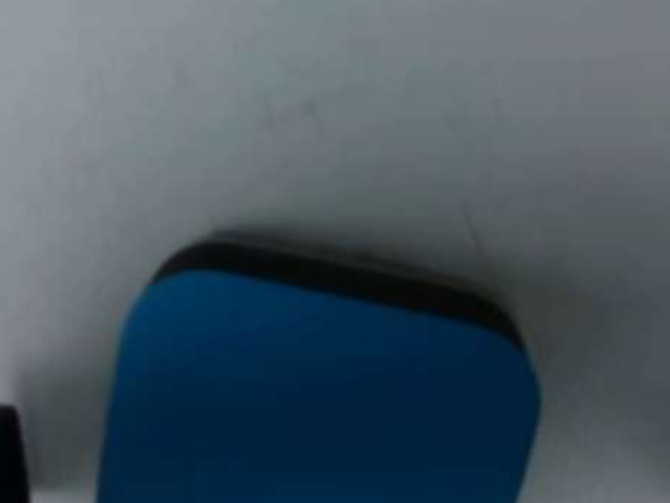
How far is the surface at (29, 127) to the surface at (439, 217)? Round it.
2in
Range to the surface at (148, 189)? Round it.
5in
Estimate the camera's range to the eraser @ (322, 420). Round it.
5in
